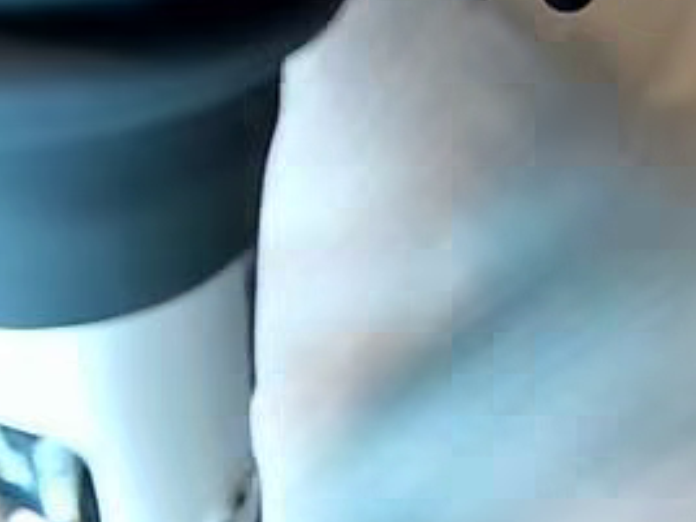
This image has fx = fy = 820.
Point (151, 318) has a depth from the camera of 65 mm.
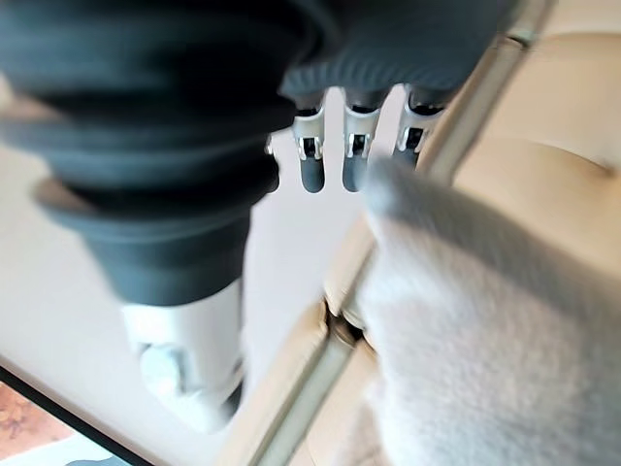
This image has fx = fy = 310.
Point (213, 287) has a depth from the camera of 92 mm.
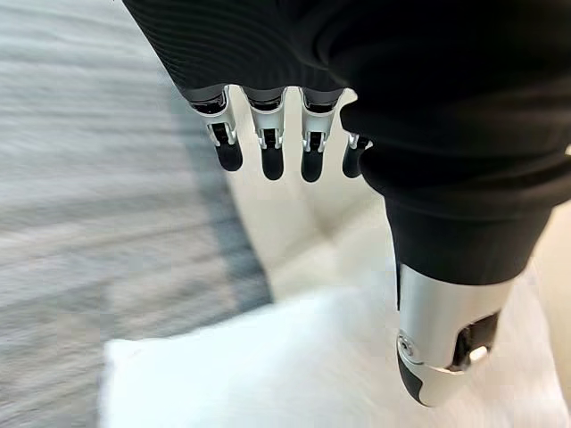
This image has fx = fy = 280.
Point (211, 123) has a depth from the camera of 146 mm.
